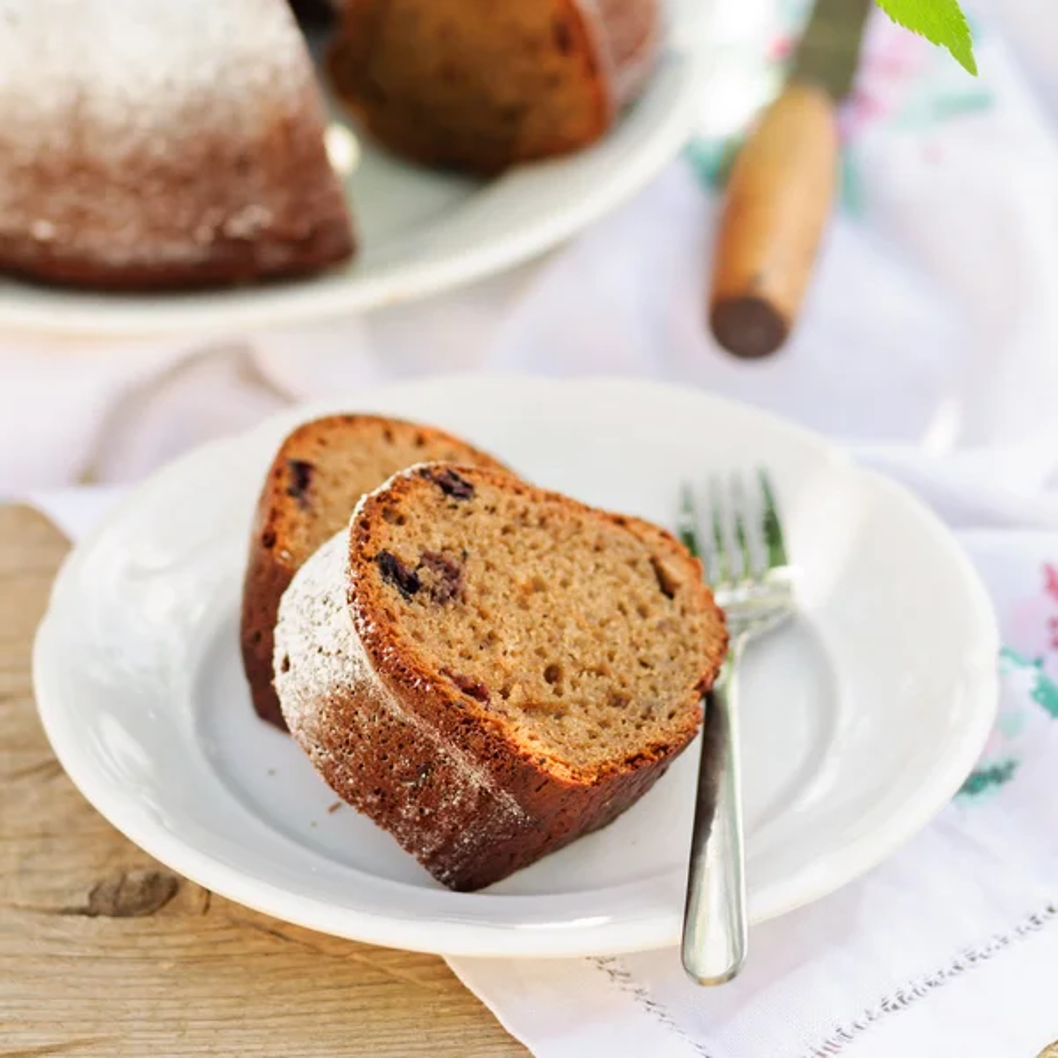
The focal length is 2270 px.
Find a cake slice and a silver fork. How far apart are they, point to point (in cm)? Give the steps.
Cake slice: at (494, 665), depth ≈ 45.6 cm
Silver fork: at (720, 796), depth ≈ 45.2 cm
Offset in the image plane ≈ 5.2 cm
Depth offset = 45.6 − 45.2 = 0.4 cm
Distance = √(offset in the image plane² + depth offset²) = √(5.2² + 0.4²) = 5.2 cm
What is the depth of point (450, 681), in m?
0.44
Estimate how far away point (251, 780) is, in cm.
48.3
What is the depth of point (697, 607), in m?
0.49
